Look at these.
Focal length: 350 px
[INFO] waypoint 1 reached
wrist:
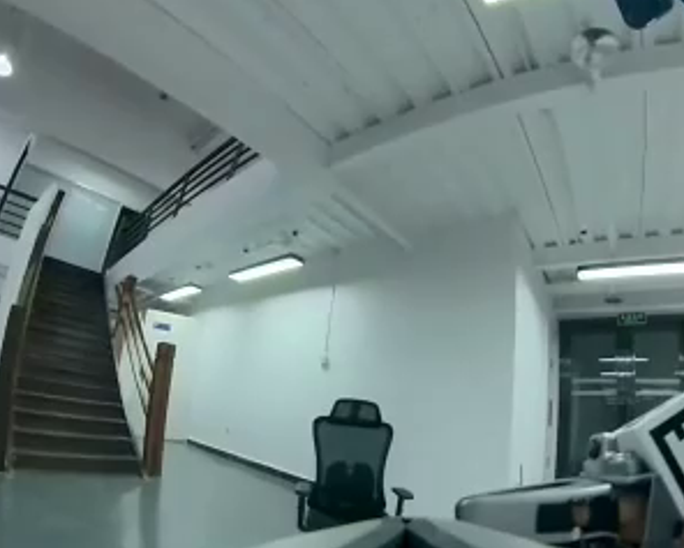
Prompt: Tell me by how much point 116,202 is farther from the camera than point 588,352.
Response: 4.11 metres

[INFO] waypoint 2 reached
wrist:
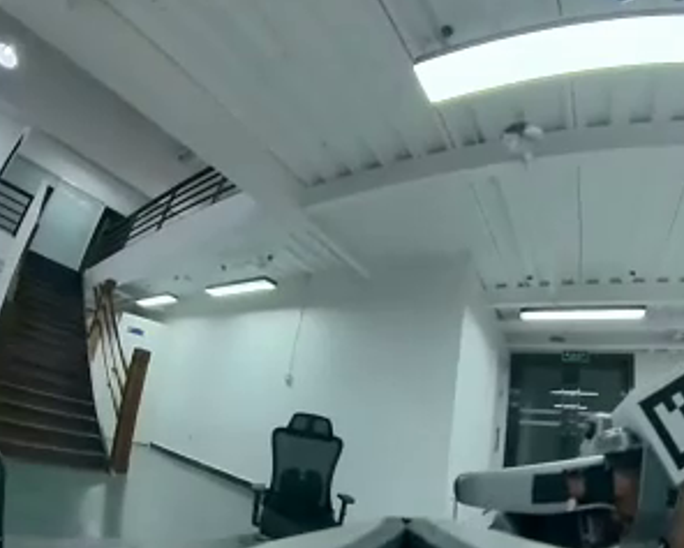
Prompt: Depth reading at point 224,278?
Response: 4.86 metres

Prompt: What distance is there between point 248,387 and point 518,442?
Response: 3.86 metres

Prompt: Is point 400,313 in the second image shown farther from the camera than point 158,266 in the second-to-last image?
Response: No

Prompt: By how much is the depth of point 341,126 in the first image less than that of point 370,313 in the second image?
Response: 1.24 metres

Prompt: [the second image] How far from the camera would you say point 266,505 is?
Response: 2.01 metres

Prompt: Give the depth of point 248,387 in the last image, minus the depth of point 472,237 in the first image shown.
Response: 1.20 metres

